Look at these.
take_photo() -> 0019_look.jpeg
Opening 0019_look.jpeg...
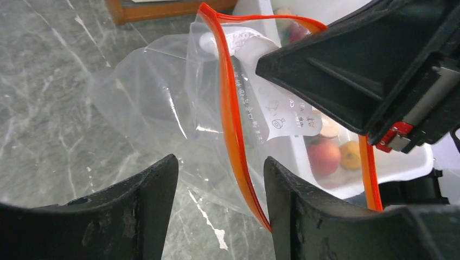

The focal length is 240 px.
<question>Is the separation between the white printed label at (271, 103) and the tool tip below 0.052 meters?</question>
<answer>No</answer>
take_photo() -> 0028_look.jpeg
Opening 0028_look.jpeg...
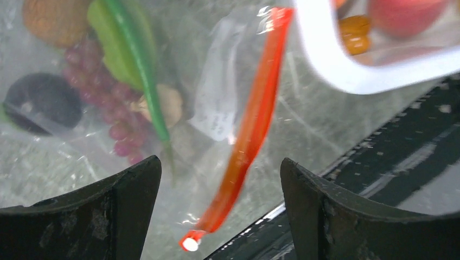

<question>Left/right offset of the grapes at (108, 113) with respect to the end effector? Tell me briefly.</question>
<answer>It's 0.144 meters to the left.</answer>
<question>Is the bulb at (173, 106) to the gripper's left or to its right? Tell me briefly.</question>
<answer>Going by the photo, left.</answer>
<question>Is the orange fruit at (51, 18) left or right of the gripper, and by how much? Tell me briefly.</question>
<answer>About 0.193 meters to the left.</answer>
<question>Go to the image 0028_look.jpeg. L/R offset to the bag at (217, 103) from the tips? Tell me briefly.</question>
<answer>0.010 meters to the left, approximately.</answer>
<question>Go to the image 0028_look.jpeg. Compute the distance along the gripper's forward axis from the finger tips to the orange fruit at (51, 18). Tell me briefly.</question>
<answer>I'd say 0.176 meters.</answer>
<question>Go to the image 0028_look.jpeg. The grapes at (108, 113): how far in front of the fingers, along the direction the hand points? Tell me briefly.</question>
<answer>Estimated 0.116 meters.</answer>
